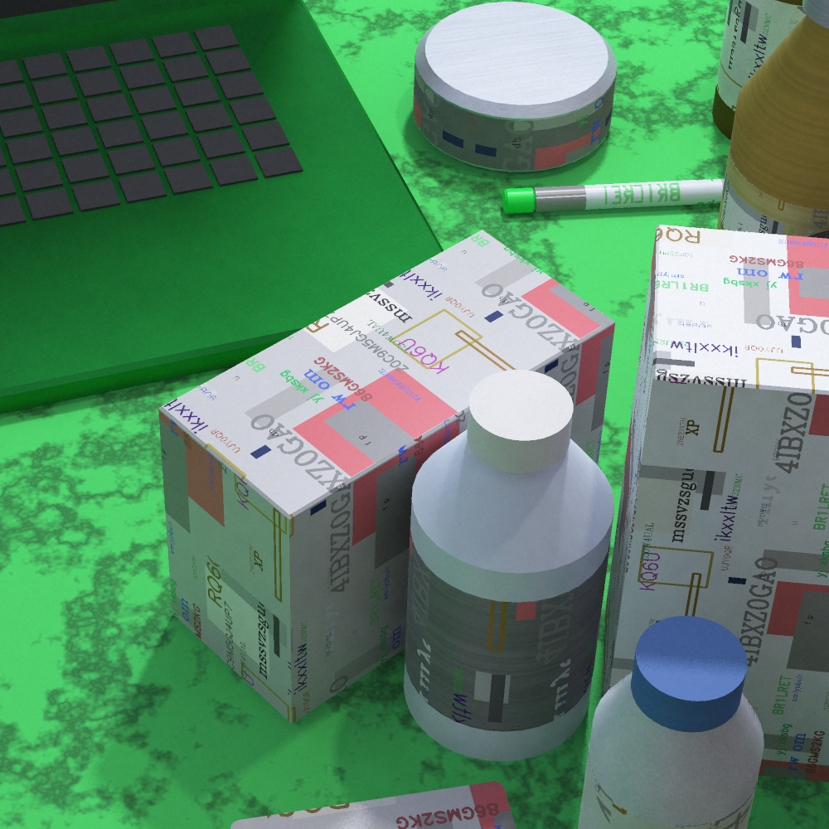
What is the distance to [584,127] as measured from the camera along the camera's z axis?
2.995ft

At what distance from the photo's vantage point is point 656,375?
23.06 inches

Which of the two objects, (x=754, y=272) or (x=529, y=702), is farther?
(x=529, y=702)

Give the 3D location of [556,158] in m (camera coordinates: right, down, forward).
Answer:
(0.059, -0.106, 0.915)

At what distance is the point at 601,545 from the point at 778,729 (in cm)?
8.6

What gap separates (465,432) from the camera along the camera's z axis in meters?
0.651

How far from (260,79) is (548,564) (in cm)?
37.5

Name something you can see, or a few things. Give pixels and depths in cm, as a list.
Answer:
- pen (613, 196): 89.9 cm

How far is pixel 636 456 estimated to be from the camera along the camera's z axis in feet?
2.082

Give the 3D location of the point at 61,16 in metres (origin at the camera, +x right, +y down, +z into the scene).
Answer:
(-0.155, -0.175, 0.966)

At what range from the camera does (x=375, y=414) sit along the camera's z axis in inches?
26.46

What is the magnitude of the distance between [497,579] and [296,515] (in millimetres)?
61

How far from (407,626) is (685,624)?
0.119 metres

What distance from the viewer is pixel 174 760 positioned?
2.271ft

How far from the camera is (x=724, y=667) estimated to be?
58.9 cm

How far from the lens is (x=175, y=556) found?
713mm

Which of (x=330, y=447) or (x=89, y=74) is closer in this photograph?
(x=330, y=447)
